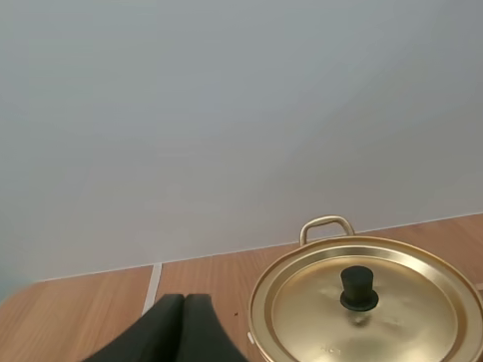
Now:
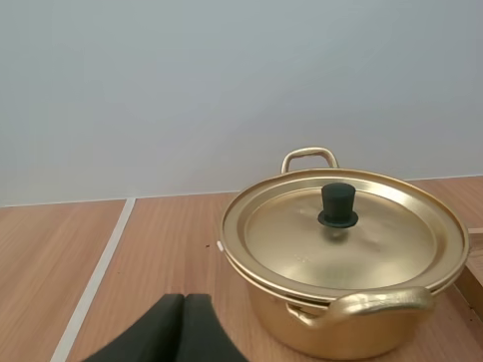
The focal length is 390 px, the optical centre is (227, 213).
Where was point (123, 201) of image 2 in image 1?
[150, 268]
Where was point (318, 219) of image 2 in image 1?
[341, 302]
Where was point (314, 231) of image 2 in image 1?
[338, 316]
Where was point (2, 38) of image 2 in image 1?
[27, 136]
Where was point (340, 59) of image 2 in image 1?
[345, 120]
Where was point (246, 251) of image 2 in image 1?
[276, 342]
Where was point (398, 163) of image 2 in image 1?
[413, 207]
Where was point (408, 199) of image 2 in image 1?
[426, 268]
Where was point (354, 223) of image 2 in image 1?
[375, 305]
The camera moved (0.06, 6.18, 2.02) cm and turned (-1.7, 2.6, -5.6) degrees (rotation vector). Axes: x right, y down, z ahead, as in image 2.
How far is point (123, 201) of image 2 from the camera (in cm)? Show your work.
In image 1: (150, 268)
Lens distortion: small
With the camera's turn undone = (150, 268) rotated by (1.7, -2.6, 5.6) degrees = (127, 248)
Parallax in y = 248 - 201 = 47 px
Pixels from centre = 248 - 213 = 35 px
Depth = (focal length * move down - pixels from centre * move ahead) / parallax = (390 * 6.18 - 35 * 2.02) / 47 = (2410.2 - 70.7) / 47 = 2339.5 / 47 = 49.8 cm
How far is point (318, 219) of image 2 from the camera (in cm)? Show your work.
In image 1: (341, 302)
Lens distortion: small
With the camera's turn undone = (341, 302) rotated by (1.7, -2.6, 5.6) degrees = (313, 299)
Parallax in y = 299 - 219 = 80 px
Pixels from centre = 299 - 213 = 86 px
Depth = (focal length * move down - pixels from centre * move ahead) / parallax = (390 * 6.18 - 86 * 2.02) / 80 = (2410.2 - 173.72) / 80 = 2236.48 / 80 = 28.0 cm
